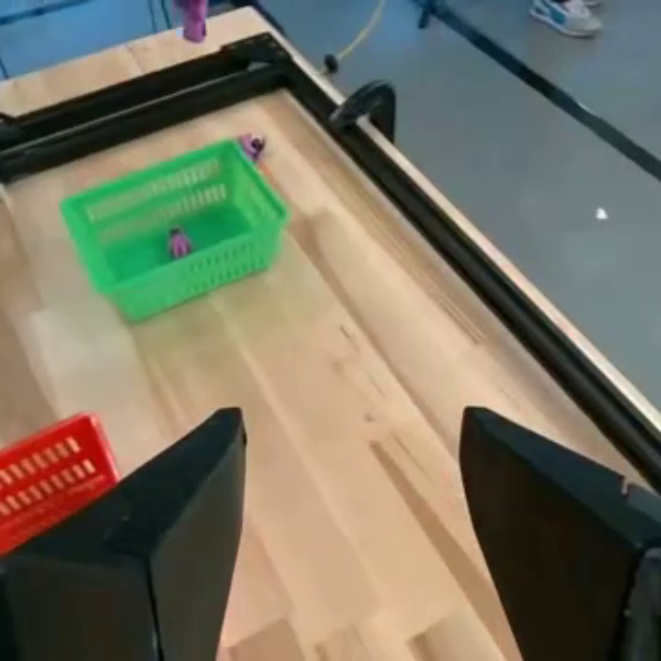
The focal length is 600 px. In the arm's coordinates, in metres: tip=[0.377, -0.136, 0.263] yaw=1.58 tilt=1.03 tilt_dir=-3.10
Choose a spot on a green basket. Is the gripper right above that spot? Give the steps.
Green basket: pixel (202, 193)
Spot straight below the gripper: below the image
Error right in the image ≈ -0.115 m
Error up in the image ≈ 0.364 m
Image right, in the arm's axes = (cos(yaw), sin(yaw)) = (cos(1.58), sin(1.58)) = (-0.009, 1.000)
Image up, in the arm's axes = (-sin(yaw), cos(yaw)) = (-1.000, -0.009)
Move = error right × image right + error up × image up = -0.115 × (-0.009, 1.000) + 0.364 × (-1.000, -0.009) = (-0.363, -0.118) m
Goal = tip + move = (0.377, -0.136) + (-0.363, -0.118) = (0.014, -0.254) m
Length of the move = √((-0.363)² + (-0.118)²) = 0.382 m
Lined up (within 0.02 m)? 0.382 ≥ 0.02, so no
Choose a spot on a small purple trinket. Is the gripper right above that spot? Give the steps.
Small purple trinket: pixel (177, 239)
Spot straight below the gripper: below the image
Error right in the image ≈ -0.134 m
Error up in the image ≈ 0.318 m
Image right, in the arm's axes = (cos(yaw), sin(yaw)) = (cos(1.58), sin(1.58)) = (-0.009, 1.000)
Image up, in the arm's axes = (-sin(yaw), cos(yaw)) = (-1.000, -0.009)
Move = error right × image right + error up × image up = -0.134 × (-0.009, 1.000) + 0.318 × (-1.000, -0.009) = (-0.317, -0.137) m
Goal = tip + move = (0.377, -0.136) + (-0.317, -0.137) = (0.060, -0.273) m
Length of the move = √((-0.317)² + (-0.137)²) = 0.345 m
Lined up (within 0.02 m)? 0.345 ≥ 0.02, so no
